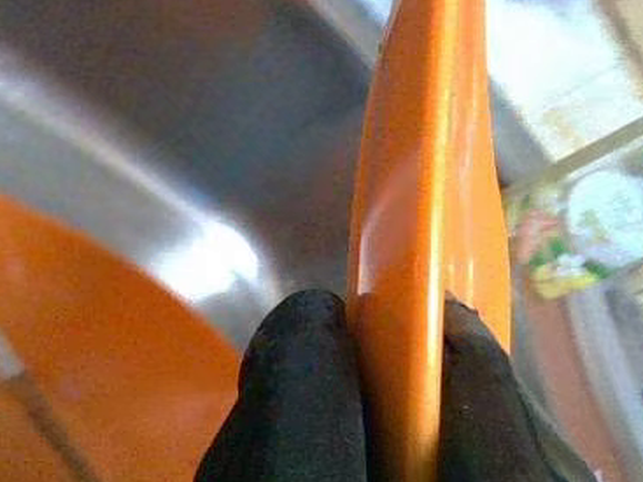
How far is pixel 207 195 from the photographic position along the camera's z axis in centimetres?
42.4

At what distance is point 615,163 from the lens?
16.82 inches

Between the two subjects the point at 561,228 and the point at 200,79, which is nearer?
the point at 200,79

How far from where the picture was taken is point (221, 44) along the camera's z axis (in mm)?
356

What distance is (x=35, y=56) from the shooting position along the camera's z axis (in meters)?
0.346

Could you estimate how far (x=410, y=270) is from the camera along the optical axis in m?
0.073

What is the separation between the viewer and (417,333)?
0.231 feet

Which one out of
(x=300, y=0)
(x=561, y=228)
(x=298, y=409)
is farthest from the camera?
(x=561, y=228)

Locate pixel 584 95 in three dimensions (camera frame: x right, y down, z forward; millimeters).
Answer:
(193, -106, 528)

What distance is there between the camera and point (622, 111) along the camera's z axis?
21.36 inches

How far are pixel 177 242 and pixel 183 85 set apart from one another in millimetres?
96

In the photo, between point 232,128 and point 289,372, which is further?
point 232,128

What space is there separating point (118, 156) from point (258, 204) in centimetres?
8.7

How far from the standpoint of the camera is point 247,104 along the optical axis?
38.3 centimetres

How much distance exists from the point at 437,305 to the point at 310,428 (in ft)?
0.059

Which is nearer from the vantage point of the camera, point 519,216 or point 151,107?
point 151,107

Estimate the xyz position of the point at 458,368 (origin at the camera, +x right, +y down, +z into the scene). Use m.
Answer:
(0.014, 0.013, 0.072)

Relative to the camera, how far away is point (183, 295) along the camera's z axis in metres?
0.415

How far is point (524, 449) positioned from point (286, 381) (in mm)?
23

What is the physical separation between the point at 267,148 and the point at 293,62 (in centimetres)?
5.7

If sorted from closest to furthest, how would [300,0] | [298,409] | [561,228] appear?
[298,409] → [300,0] → [561,228]

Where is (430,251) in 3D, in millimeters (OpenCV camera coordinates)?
(11, 1, 72)

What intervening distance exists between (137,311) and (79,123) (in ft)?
0.354
